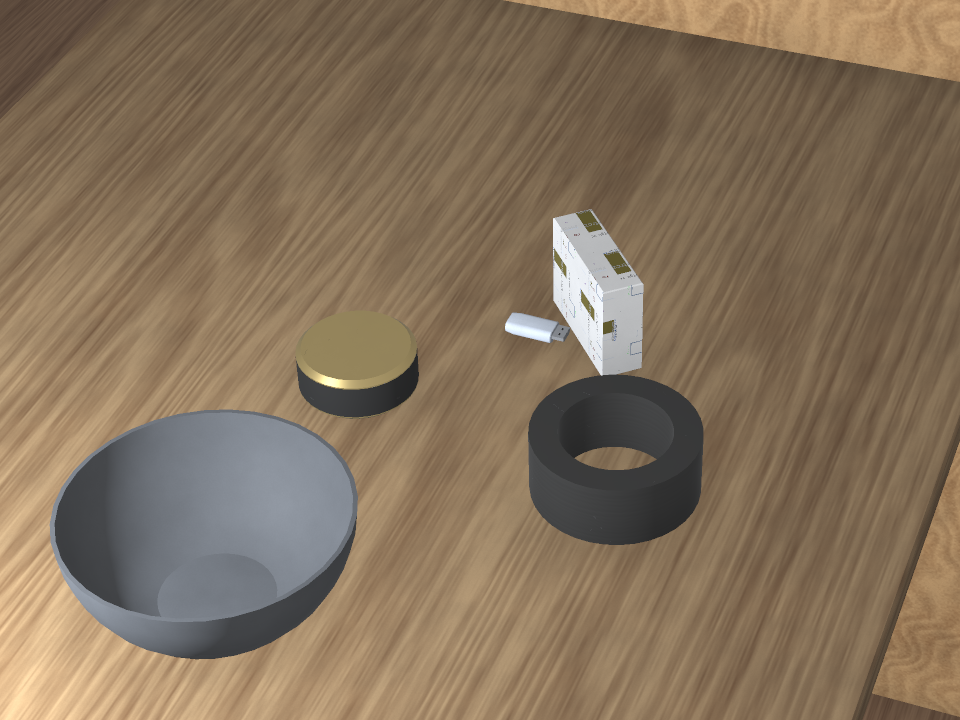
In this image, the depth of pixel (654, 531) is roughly 1.41 m.
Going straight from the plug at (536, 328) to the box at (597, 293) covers 0.08 m.
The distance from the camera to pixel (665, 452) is 1.41 m.
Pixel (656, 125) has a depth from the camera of 1.79 m.
